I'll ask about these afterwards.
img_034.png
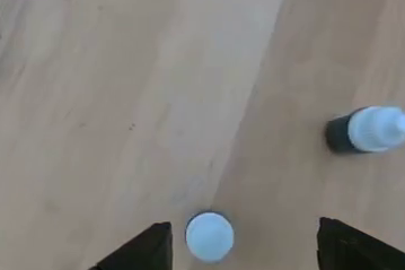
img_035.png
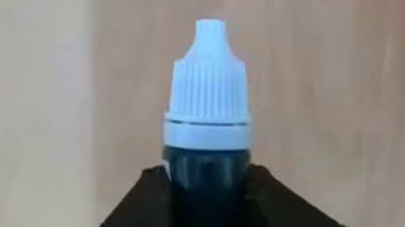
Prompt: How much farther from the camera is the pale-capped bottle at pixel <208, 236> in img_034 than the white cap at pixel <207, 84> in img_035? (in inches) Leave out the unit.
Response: 1.5

